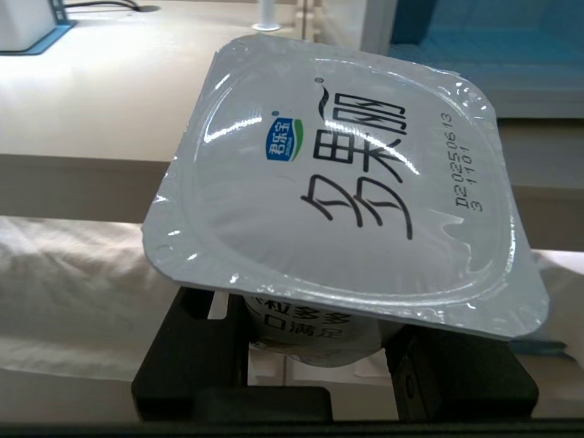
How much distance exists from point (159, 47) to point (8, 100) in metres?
0.27

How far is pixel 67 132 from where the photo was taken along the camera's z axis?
0.46 m

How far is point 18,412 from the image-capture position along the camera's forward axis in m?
0.96

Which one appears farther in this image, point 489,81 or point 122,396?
point 122,396

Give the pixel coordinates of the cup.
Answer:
[336, 183]

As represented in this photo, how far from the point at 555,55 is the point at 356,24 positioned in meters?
0.31

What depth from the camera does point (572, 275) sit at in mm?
677

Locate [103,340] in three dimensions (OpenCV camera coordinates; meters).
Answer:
(-0.376, 0.242, 0.776)

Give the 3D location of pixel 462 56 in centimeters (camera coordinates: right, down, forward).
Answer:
(22.9, -22.0, 54.4)

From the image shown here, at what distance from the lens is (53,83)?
0.57 metres

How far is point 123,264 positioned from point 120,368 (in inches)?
8.38

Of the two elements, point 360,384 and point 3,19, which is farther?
point 360,384

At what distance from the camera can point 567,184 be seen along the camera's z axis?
43.2 centimetres

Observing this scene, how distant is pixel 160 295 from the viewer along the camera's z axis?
28.93 inches

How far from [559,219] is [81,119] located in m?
0.58

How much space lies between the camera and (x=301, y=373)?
0.78 m

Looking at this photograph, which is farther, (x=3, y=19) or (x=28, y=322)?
(x=28, y=322)

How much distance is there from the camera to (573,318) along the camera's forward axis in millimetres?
721
